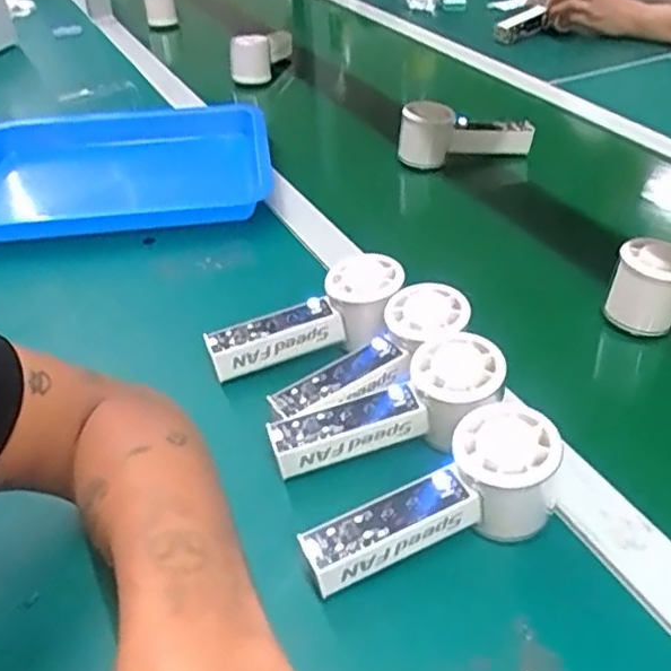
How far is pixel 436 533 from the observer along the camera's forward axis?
38.9cm

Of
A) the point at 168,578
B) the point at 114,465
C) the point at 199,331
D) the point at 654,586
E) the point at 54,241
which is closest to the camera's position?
the point at 168,578

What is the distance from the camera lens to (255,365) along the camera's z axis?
20.55 inches

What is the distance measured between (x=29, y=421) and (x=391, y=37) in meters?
1.394

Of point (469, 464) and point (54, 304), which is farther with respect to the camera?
point (54, 304)

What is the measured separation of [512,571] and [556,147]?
819mm

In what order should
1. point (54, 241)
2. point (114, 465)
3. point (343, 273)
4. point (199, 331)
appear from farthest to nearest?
1. point (54, 241)
2. point (199, 331)
3. point (343, 273)
4. point (114, 465)

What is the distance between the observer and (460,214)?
79.1 centimetres

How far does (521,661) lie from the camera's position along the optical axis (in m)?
0.355

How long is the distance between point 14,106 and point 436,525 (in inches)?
43.33

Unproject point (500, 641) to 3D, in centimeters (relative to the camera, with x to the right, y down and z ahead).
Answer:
(8.4, 15.5, 36.4)

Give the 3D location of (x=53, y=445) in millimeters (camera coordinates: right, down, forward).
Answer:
(-140, 55, 357)

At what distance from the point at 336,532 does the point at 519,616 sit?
104 mm

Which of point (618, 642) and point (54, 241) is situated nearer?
point (618, 642)

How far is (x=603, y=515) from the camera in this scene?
416 millimetres

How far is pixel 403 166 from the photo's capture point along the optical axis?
83.9 centimetres

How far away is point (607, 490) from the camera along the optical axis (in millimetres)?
429

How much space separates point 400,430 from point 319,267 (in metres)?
0.245

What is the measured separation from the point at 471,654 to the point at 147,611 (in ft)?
0.617

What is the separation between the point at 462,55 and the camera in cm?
116.7

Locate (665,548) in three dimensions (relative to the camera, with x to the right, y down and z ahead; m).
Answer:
(0.185, 0.119, 0.403)

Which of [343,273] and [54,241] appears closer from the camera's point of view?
[343,273]

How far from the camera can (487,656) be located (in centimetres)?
36.0
